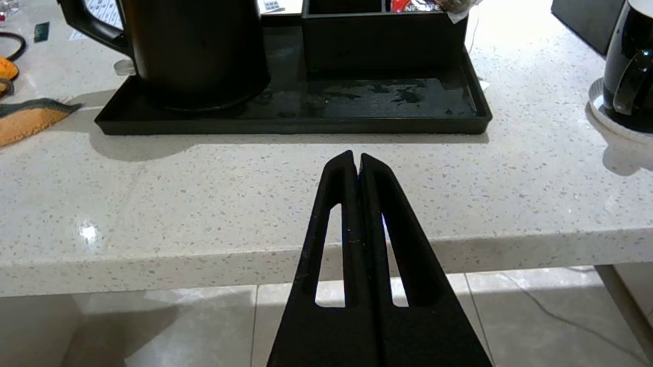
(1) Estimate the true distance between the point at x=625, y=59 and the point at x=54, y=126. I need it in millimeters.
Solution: 580 mm
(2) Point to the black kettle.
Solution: x=187, y=15
